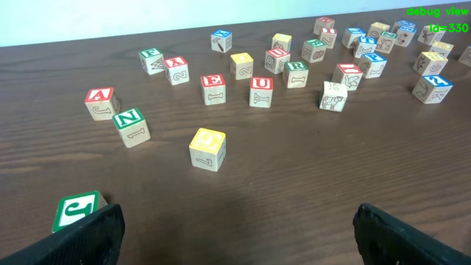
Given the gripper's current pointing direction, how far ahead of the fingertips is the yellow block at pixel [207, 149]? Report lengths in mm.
It's 134 mm.
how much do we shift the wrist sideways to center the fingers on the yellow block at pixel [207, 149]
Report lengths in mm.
Best guess: 28 mm left.
